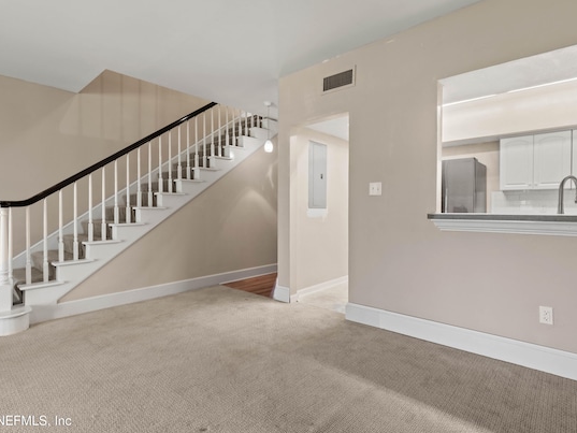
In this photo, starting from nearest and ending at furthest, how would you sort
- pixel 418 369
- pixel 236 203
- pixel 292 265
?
pixel 418 369, pixel 292 265, pixel 236 203

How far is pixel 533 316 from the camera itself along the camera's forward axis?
2.20 metres

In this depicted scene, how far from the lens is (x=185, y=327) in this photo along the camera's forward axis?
3.04 meters

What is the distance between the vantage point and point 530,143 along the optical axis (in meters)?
2.89

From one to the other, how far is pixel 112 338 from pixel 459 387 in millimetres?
2659

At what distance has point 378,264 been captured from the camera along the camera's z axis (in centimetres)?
297

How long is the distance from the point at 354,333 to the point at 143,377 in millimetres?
1682

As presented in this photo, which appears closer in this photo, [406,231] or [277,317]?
[406,231]

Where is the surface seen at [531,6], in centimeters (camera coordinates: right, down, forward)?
(165, -143, 213)

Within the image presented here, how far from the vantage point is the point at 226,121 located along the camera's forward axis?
550 centimetres

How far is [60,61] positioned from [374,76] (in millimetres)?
3252

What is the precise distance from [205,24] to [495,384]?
135 inches

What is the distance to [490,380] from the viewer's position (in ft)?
6.67

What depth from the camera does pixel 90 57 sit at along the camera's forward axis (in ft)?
11.0

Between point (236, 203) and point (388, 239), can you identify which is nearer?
point (388, 239)

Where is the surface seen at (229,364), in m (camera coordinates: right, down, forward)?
(-0.41, 1.04, 2.29)

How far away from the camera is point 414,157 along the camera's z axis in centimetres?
273

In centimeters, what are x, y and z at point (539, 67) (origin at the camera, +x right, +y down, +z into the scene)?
(181, -108, 226)

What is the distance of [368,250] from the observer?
304 cm

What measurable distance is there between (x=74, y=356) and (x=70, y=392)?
22.9 inches

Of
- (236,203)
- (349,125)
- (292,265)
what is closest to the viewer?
(349,125)

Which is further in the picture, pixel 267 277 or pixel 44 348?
pixel 267 277

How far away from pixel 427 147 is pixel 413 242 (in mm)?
805
